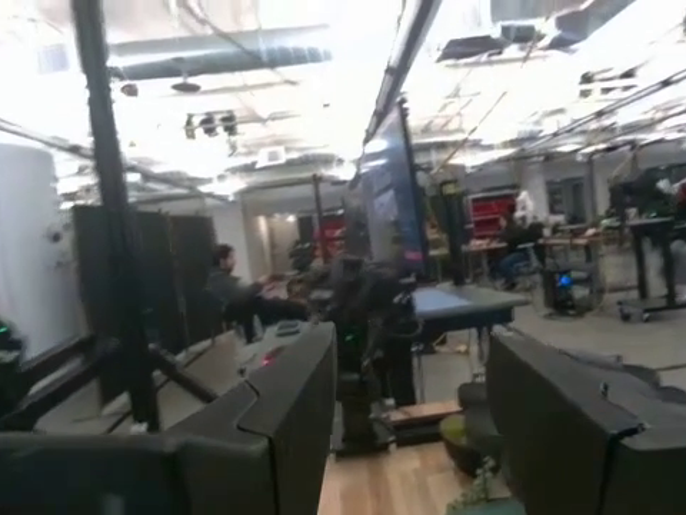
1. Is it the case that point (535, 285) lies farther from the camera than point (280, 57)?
Yep
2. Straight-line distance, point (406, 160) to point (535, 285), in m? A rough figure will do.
About 4.7 m
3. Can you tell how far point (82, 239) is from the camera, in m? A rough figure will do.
About 3.7 m
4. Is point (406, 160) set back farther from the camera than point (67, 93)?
Nope
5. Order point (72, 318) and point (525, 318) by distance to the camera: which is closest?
Point (72, 318)
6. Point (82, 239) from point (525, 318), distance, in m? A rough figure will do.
About 4.3 m
